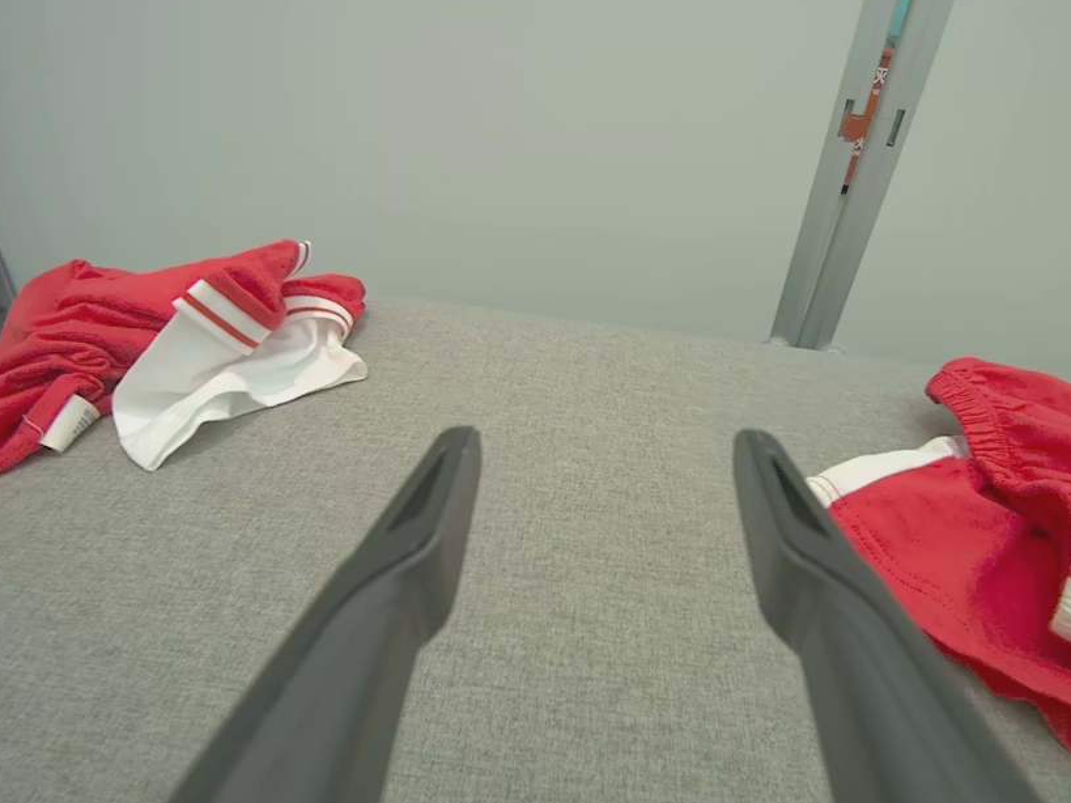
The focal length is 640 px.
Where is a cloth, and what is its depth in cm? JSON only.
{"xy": [205, 378], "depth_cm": 29.8}
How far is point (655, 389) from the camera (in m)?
0.361
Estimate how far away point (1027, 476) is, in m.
0.282
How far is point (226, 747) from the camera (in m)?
0.057
